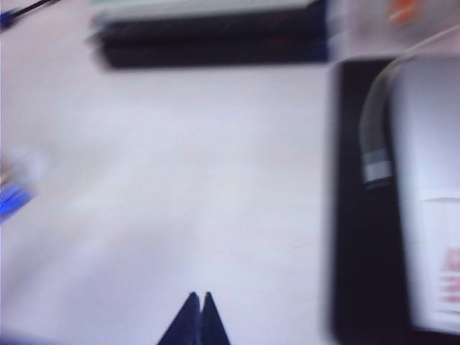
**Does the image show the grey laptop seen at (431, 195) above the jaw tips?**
Yep

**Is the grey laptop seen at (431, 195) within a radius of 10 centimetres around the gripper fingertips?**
Nope

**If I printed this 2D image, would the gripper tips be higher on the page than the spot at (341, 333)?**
Yep

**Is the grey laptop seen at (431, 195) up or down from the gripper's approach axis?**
Down

